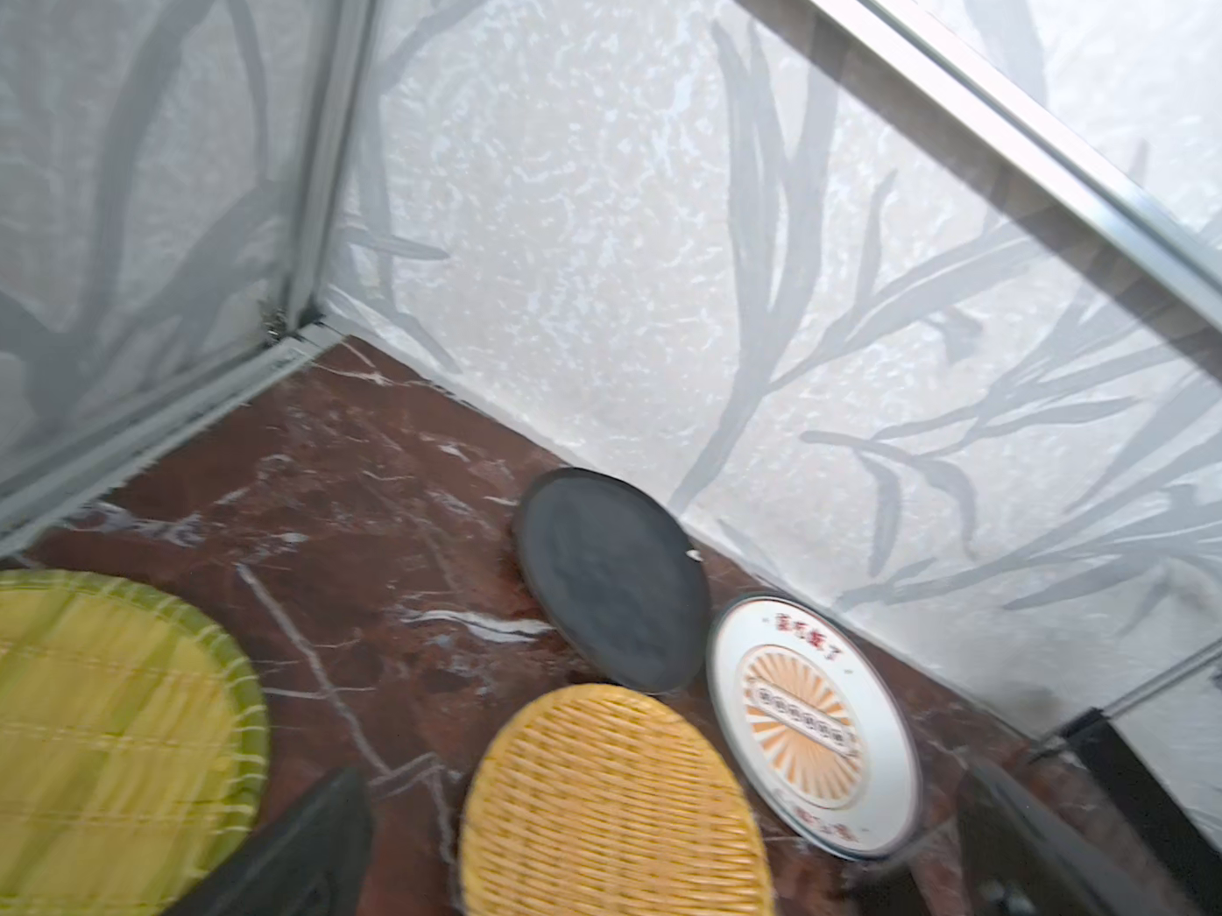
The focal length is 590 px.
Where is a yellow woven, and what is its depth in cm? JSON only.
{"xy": [616, 876], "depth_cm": 31.2}
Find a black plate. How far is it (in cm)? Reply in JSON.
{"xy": [616, 581], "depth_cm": 45.9}
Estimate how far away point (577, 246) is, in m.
0.490
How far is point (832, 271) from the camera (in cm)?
47.1
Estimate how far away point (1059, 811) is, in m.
0.570
